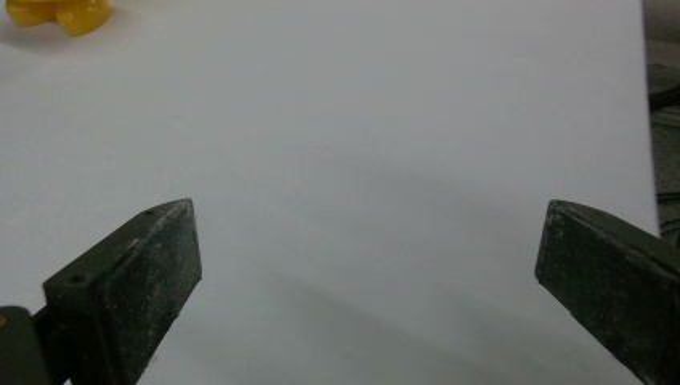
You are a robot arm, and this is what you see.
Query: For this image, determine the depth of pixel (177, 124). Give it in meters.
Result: 0.192
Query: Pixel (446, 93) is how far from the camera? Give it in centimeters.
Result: 18.6
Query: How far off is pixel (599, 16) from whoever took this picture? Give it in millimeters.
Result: 218
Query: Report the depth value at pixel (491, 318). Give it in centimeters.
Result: 11.4
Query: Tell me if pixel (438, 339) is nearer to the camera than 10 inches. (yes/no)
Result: Yes.
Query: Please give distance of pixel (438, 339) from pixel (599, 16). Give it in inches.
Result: 9.1
